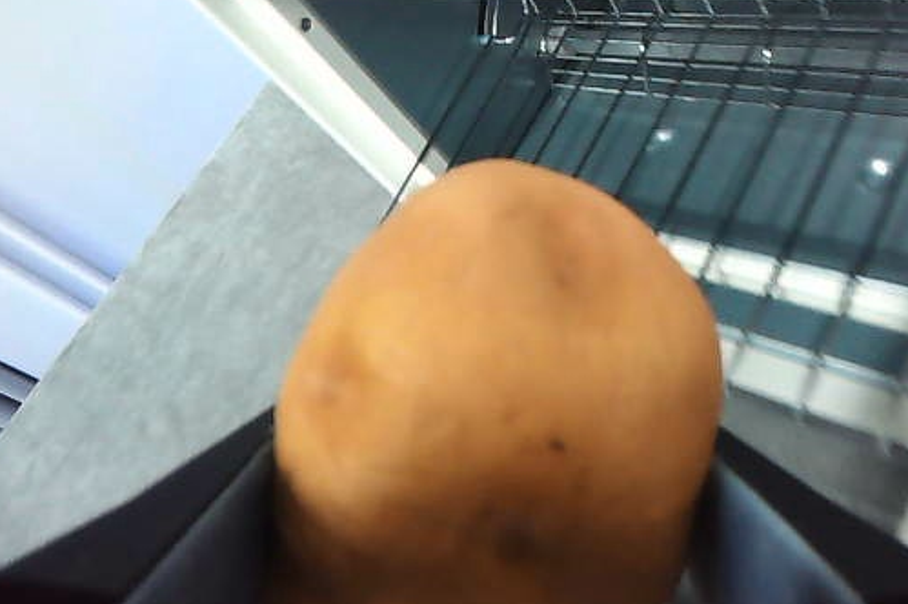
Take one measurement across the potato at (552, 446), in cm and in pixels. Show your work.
True span ≈ 5.4 cm
Edges: (276, 420), (711, 461)
Span in pixels = √((711 − 276)² + (461 − 420)²) = 437 px
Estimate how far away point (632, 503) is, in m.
0.09
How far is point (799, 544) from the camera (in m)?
0.09
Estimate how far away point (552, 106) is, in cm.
38.4
